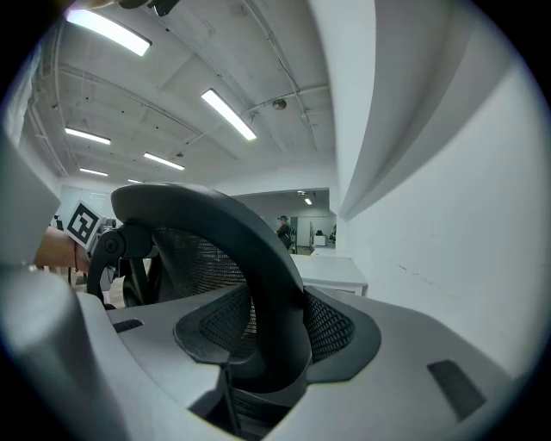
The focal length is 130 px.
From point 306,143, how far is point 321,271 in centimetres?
289.9

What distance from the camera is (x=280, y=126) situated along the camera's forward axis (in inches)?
89.34

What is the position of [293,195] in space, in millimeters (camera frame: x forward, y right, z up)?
(6171, 857, 1289)

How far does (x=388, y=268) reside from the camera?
0.502 metres

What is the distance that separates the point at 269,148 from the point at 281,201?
331.6 cm

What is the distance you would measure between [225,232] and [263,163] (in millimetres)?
3743

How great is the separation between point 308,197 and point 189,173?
17.924ft

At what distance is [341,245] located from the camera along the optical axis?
8.044 feet

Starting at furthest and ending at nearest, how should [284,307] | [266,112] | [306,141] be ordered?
[306,141] → [266,112] → [284,307]

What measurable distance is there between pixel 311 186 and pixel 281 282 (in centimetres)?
298.7

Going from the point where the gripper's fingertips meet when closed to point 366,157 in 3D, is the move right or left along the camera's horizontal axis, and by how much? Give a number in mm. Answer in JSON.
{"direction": "right", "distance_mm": 443}

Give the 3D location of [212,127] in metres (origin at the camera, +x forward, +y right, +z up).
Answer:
(2.391, -1.434, 2.151)

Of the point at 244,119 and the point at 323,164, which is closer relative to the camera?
the point at 244,119

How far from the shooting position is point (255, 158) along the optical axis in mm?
3570

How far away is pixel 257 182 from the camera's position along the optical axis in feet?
11.364

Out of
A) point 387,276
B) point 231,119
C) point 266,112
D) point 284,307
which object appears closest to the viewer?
point 284,307

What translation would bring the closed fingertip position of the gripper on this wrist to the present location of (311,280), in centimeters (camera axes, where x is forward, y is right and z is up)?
(83.6, 28.5, -39.7)

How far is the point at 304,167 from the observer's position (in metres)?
2.944

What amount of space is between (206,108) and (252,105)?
98.1 centimetres

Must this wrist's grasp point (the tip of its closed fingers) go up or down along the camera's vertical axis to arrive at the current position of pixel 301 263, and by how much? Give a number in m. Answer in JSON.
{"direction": "down", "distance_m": 0.416}

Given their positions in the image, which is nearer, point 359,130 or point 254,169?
point 359,130

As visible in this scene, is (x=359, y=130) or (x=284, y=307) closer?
(x=284, y=307)

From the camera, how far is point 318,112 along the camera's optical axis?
164.8cm

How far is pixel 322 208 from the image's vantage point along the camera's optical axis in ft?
19.258

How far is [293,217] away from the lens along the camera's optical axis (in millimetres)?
6377

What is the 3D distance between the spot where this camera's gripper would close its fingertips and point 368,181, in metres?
0.982

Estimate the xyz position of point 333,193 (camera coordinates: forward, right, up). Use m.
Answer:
(2.616, 1.249, 0.628)
